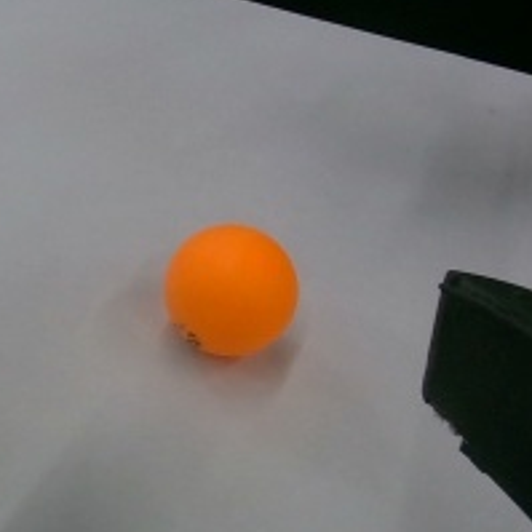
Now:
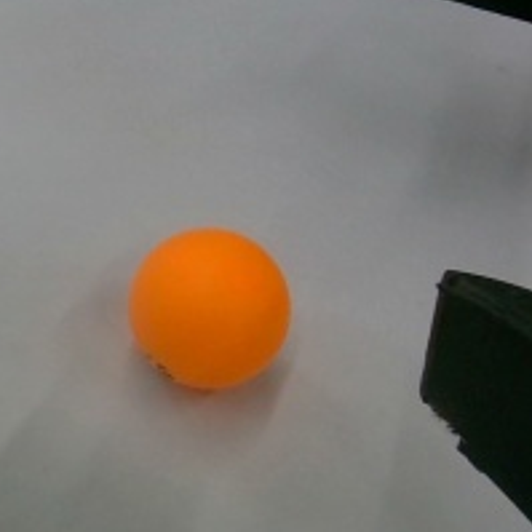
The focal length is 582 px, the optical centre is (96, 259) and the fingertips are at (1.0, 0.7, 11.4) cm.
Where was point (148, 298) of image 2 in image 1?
[181, 278]
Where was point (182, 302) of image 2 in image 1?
[210, 280]
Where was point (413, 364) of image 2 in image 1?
[414, 362]
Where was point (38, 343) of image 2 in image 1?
[85, 324]
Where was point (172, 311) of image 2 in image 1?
[201, 287]
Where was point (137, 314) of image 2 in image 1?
[172, 292]
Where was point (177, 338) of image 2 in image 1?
[206, 311]
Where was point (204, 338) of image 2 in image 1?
[228, 308]
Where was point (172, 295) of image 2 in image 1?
[201, 274]
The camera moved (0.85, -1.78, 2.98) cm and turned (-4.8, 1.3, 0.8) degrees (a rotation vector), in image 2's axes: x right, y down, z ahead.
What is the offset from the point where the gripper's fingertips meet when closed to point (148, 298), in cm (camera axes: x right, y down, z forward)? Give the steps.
Match in image 1: (181, 278)
Lens distortion: small
With the camera's turn undone = (181, 278) rotated by (4.8, -1.3, -0.8) degrees = (168, 228)
Disparity in y = 228 - 298 = -70 px
Pixels from centre = 228 - 259 = -31 px
Depth = (focal length × move down - pixels from centre × move ahead) / disparity = (582 × (-1.78) - (-31) × 2.98) / (-70) = (-1035.96 - (-92.38)) / (-70) = -943.58 / (-70) = 13.5 cm
Right of the camera = (x - centre x) × depth / focal length = (148 - 96) × 13.5 / 582 = 1.2 cm
Down from the camera = (y - centre y) × depth / focal length = (298 - 259) × 13.5 / 582 = 0.9 cm
Offset = (right, down, depth) - fingertips = (1.2, 0.9, 13.5) - (1.0, 0.7, 11.4) = (0.2, 0.2, 2.1) cm
Between the fingers? no
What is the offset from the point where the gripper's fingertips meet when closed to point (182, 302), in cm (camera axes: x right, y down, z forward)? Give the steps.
Match in image 1: (210, 280)
Lens distortion: small
With the camera's turn undone = (210, 280) rotated by (4.8, -1.3, -0.8) degrees = (196, 230)
Disparity in y = 230 - 302 = -72 px
Pixels from centre = 230 - 259 = -29 px
Depth = (focal length × move down - pixels from centre × move ahead) / disparity = (582 × (-1.78) - (-29) × 2.98) / (-72) = (-1035.96 - (-86.42)) / (-72) = -949.54 / (-72) = 13.2 cm
Right of the camera = (x - centre x) × depth / focal length = (182 - 96) × 13.2 / 582 = 2.0 cm
Down from the camera = (y - centre y) × depth / focal length = (302 - 259) × 13.2 / 582 = 1.0 cm
Offset = (right, down, depth) - fingertips = (2.0, 1.0, 13.2) - (1.0, 0.7, 11.4) = (1.0, 0.3, 1.8) cm
Between the fingers? no
